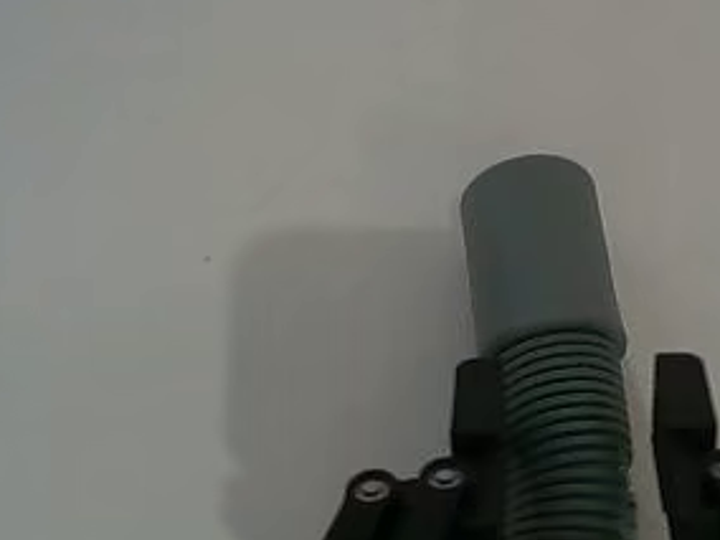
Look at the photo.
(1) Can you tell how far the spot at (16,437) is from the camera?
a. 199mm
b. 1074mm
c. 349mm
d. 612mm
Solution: a.
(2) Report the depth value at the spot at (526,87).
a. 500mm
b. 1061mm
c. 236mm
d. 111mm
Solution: c.
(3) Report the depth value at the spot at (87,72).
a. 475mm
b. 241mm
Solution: b.
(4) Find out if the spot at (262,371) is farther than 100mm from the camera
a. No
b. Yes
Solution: b.
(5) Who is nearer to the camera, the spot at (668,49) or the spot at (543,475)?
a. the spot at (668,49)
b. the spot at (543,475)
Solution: b.
